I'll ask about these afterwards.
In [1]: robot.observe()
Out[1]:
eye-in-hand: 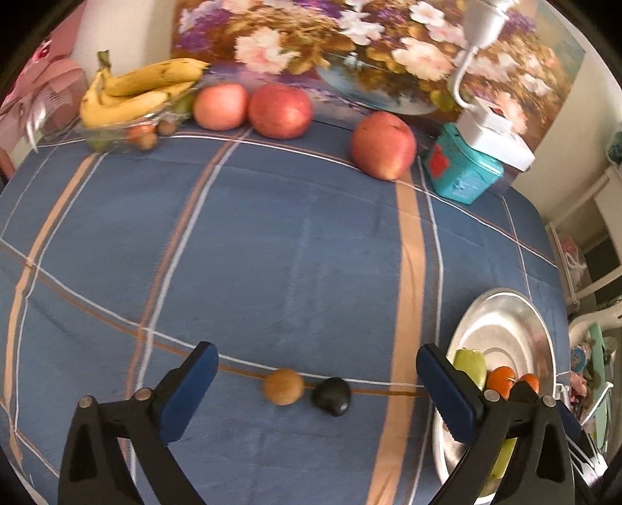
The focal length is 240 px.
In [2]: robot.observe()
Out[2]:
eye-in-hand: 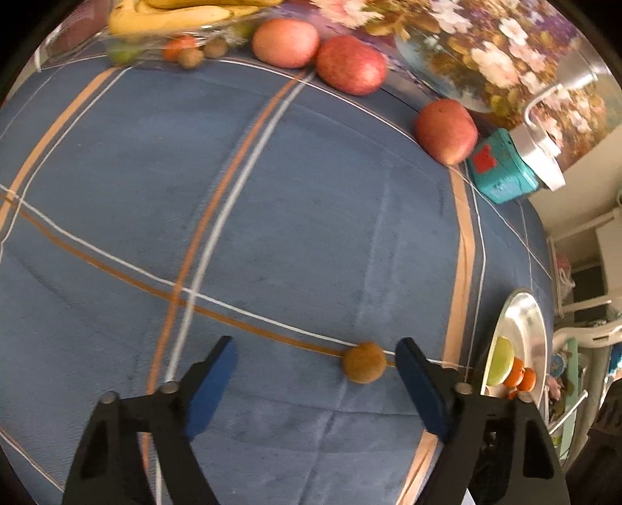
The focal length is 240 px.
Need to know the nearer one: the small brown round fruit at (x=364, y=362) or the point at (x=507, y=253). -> small brown round fruit at (x=364, y=362)
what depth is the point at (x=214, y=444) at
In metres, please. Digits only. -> 0.104
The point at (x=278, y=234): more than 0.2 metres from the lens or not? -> No
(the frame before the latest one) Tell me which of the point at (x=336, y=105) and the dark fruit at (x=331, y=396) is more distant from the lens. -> point at (x=336, y=105)
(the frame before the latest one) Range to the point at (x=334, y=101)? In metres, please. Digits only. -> 0.261
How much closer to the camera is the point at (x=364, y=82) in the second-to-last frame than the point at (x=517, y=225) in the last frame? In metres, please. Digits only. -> 0.064
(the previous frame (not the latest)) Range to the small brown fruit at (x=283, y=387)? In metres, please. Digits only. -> 0.138
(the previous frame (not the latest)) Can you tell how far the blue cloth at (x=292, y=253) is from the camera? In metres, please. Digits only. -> 0.195
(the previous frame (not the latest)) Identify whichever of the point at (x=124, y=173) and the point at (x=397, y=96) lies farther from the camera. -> point at (x=397, y=96)
